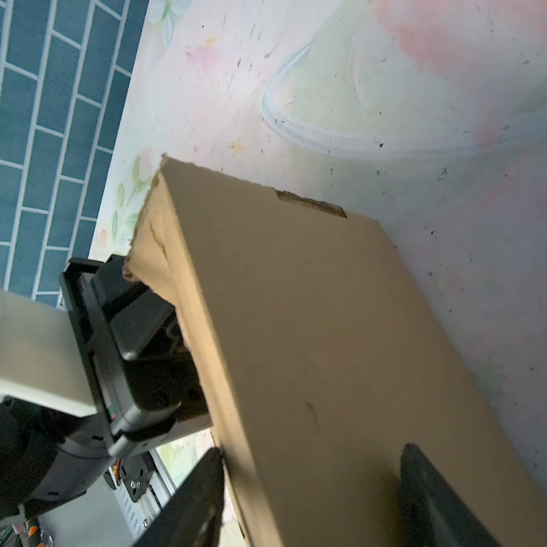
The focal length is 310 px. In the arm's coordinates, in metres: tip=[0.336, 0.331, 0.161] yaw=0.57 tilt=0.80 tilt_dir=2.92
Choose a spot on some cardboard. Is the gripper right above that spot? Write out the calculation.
Cardboard: pixel (335, 377)
Going straight down, the gripper lands at: (305, 462)
Error right in the image ≈ 0.004 m
Error up in the image ≈ 0.023 m
Image right, in the arm's axes = (cos(yaw), sin(yaw)) = (cos(0.57), sin(0.57)) = (0.842, 0.540)
Image up, in the arm's axes = (-sin(yaw), cos(yaw)) = (-0.540, 0.842)
Move = error right × image right + error up × image up = 0.004 × (0.842, 0.540) + 0.023 × (-0.540, 0.842) = (-0.009, 0.022) m
Goal = tip + move = (0.336, 0.331) + (-0.009, 0.022) = (0.327, 0.353) m
Length of the move = √((-0.009)² + 0.022²) = 0.024 m
Lined up (within 0.02 m)? 0.024 ≥ 0.02, so no
